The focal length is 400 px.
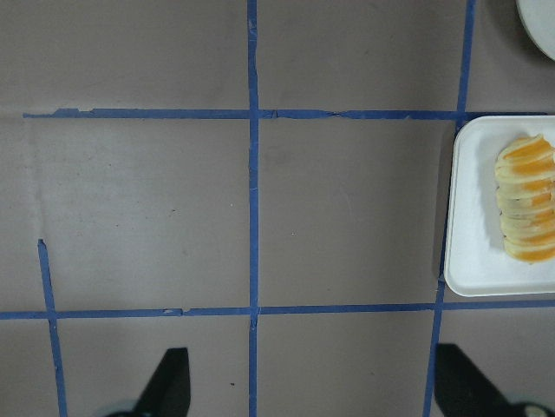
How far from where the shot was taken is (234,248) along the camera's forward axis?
0.487 meters

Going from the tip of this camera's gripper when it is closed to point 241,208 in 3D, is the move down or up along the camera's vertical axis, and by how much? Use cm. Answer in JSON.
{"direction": "up", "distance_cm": 5.8}

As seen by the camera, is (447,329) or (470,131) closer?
(470,131)

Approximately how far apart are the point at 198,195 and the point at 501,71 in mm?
375

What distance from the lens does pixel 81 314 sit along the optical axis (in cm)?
49.4

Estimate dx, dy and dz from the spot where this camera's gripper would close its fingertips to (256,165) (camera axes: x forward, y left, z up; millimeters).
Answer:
(306, 38, 107)

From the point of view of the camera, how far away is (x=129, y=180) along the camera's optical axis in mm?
459

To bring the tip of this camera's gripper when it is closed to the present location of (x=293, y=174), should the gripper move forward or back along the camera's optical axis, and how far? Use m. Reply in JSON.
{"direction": "forward", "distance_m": 0.311}

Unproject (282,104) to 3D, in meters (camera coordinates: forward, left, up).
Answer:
(0.451, -0.003, 0.116)

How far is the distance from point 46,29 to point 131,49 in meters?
0.088

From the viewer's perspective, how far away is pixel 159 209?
0.470 metres

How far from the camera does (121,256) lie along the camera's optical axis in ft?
1.576

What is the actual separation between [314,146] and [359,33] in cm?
13.0

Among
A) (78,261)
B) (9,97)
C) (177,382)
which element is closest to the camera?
(177,382)

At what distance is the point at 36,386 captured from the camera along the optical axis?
51.3 centimetres

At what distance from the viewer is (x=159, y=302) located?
1.631ft

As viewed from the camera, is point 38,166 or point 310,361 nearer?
point 38,166

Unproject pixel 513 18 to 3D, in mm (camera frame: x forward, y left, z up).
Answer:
(446, -261, 211)

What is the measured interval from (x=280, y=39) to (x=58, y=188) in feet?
0.978

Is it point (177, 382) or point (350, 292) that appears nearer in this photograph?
point (177, 382)

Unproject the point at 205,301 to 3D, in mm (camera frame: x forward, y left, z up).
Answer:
(501, 92, -116)

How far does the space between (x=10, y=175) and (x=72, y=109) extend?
105 millimetres

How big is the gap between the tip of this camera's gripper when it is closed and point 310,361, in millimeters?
398

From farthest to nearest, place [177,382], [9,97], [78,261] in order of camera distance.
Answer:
[78,261] → [9,97] → [177,382]

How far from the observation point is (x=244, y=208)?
1.563 feet

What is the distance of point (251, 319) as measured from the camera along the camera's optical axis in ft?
1.675

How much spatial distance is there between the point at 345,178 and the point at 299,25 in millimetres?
176
